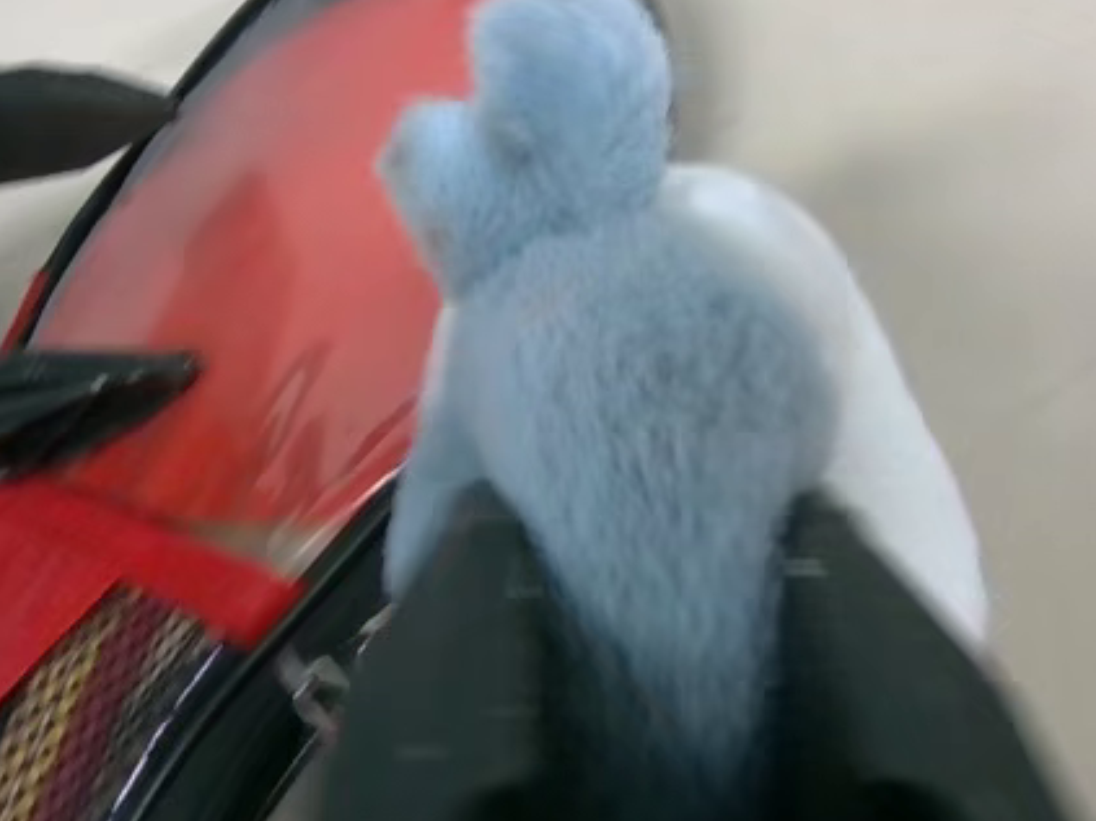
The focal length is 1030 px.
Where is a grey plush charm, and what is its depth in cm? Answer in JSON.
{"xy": [628, 379], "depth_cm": 7.3}
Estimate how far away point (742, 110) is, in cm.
18.4
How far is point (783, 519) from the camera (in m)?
0.073
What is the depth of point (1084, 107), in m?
0.151
